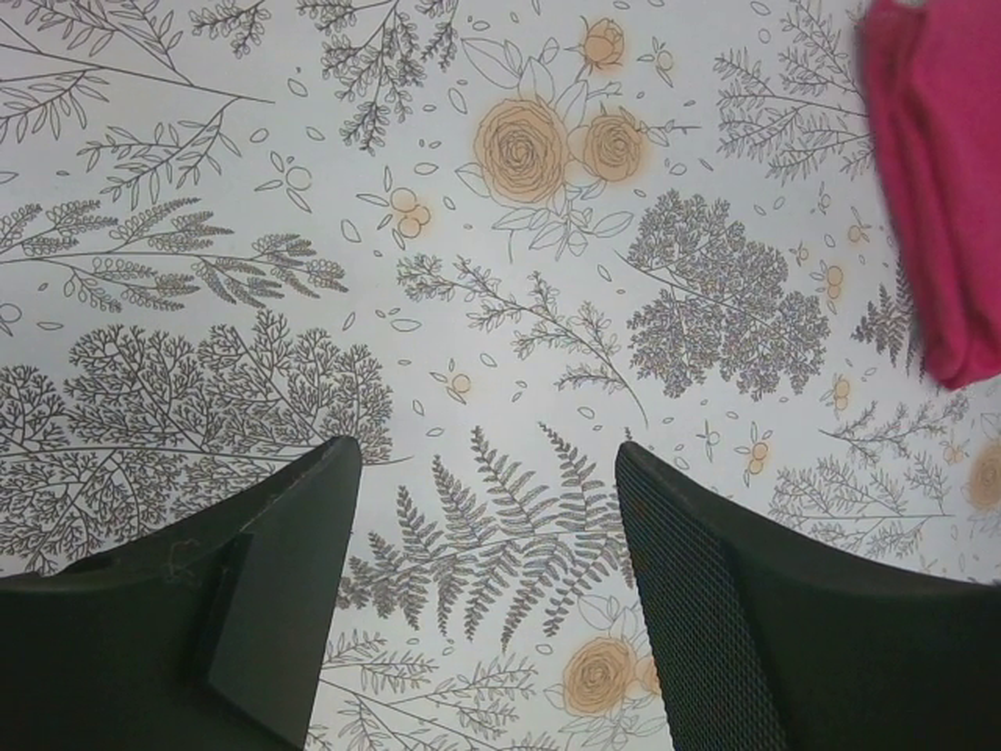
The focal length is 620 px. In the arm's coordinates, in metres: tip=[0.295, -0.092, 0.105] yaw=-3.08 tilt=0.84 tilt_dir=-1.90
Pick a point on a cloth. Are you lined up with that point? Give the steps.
Cloth: at (932, 53)
Spot straight below the gripper: (391, 402)
Gap right in the image: about 0.242 m
Gap up in the image: about 0.151 m
Image right, in the arm's axes = (cos(yaw), sin(yaw)) = (cos(-3.08), sin(-3.08)) = (-0.998, -0.062)
Image up, in the arm's axes = (-sin(yaw), cos(yaw)) = (0.062, -0.998)
Move = gap right * image right + gap up * image up = 0.242 * (-0.998, -0.062) + 0.151 * (0.062, -0.998) = (-0.232, -0.166) m
Goal = tip + move = (0.295, -0.092) + (-0.232, -0.166) = (0.063, -0.258) m
Length of the move = sqrt((-0.232)^2 + (-0.166)^2) = 0.285 m
Lined up (within 0.02 m)? 0.285 >= 0.02, so no
